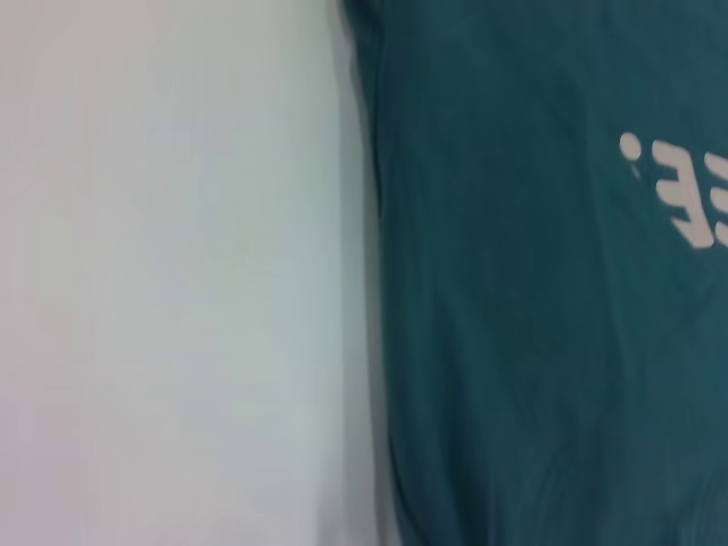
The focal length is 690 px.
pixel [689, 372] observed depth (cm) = 30.4
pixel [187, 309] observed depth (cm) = 21.0
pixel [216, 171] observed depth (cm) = 22.9
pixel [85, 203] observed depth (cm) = 20.5
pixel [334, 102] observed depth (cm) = 26.1
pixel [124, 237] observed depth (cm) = 20.7
